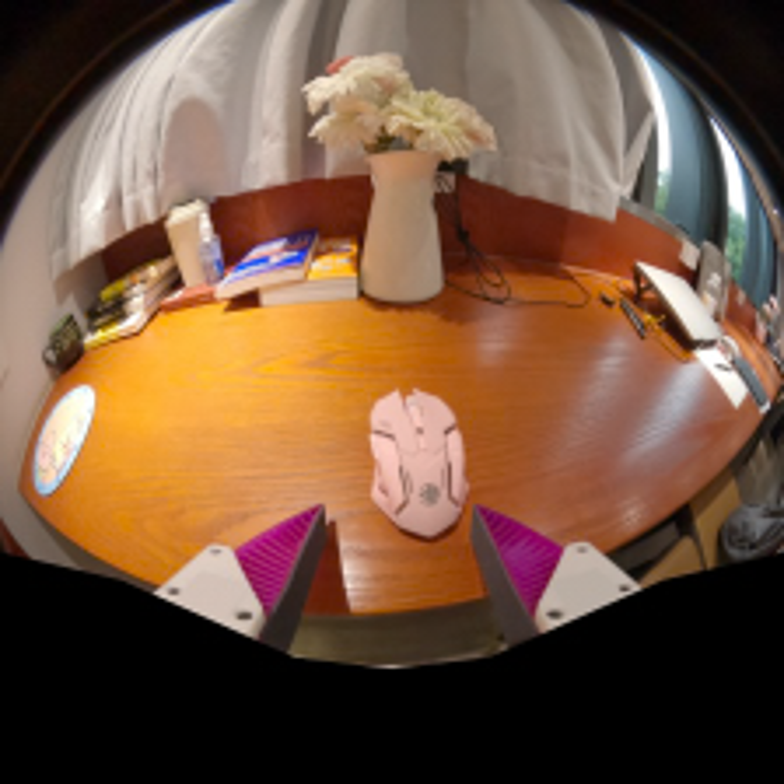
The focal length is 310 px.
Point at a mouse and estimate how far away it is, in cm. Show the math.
Position in the image: (418, 446)
Edge pixels: (376, 463), (463, 463)
Apparent size = 463 - 376 = 87 px
Real size ≈ 5.8 cm
Depth = focal length · real size / apparent size = 310 · 5.8 / 87 = 20.7 cm
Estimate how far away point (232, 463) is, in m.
0.229
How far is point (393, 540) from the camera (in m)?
0.189
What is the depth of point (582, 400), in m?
0.288
